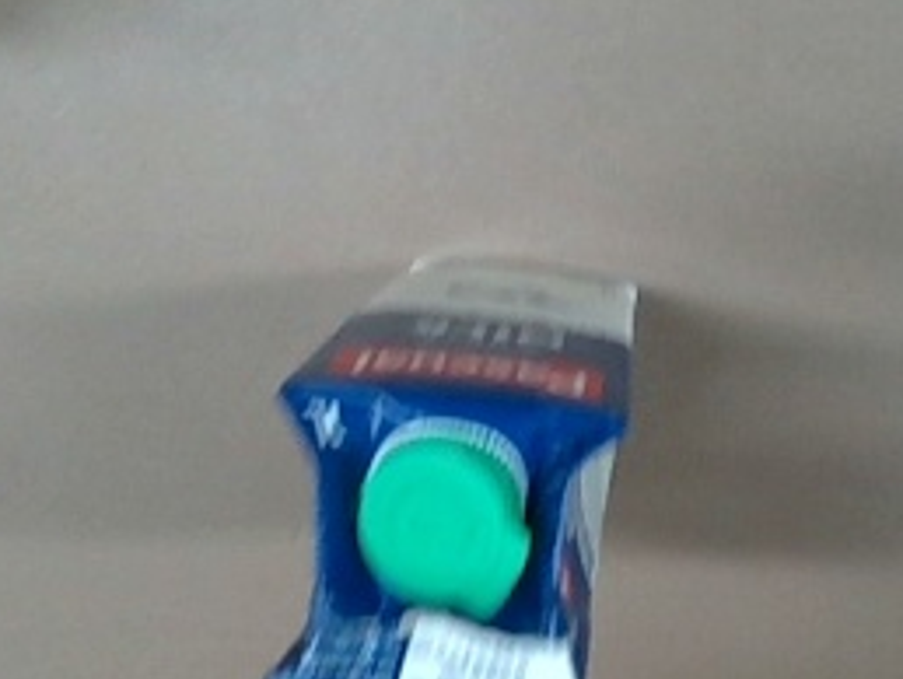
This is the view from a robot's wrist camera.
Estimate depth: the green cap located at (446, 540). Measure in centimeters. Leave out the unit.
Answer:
26.3
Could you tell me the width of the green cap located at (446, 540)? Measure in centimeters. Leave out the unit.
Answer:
3.2
